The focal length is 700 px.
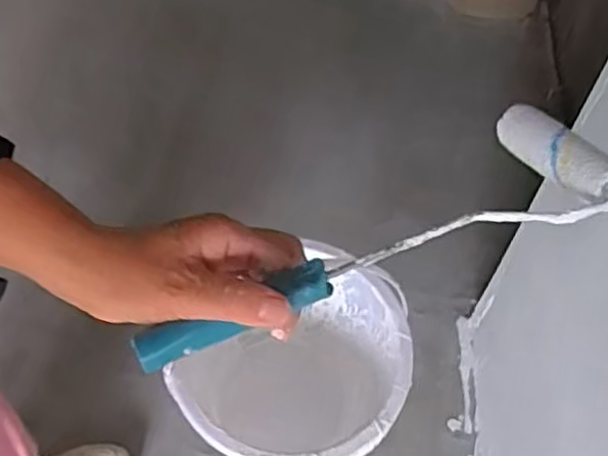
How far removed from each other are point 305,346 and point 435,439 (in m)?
0.62

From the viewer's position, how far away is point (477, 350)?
3.972 ft

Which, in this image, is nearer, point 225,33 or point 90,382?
point 90,382

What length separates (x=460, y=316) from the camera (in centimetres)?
126.6

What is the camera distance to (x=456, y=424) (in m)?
1.16

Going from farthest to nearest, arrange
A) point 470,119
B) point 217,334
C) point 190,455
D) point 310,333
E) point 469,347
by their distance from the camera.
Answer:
point 470,119 > point 469,347 > point 190,455 > point 310,333 > point 217,334

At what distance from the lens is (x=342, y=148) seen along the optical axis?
1577 mm

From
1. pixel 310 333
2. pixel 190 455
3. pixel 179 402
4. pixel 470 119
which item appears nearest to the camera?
pixel 179 402

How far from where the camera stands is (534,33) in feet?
5.21

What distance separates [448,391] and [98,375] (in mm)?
587

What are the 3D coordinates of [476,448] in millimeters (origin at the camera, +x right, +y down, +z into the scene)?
(276, 352, 1125)

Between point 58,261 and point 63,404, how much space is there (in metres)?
0.85

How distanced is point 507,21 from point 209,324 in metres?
1.51

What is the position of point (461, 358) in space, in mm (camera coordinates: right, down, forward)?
(274, 227, 1227)

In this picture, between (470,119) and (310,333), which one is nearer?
(310,333)

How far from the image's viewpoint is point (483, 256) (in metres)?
1.31

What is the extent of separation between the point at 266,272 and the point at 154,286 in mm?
65

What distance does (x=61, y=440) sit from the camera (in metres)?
1.10

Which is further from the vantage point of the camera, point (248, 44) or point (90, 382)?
point (248, 44)

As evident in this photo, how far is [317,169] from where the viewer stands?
1614mm

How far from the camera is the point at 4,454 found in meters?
0.72

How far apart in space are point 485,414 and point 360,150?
656 millimetres

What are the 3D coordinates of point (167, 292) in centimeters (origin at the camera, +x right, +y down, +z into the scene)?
(-7.1, 3.4, 35.8)
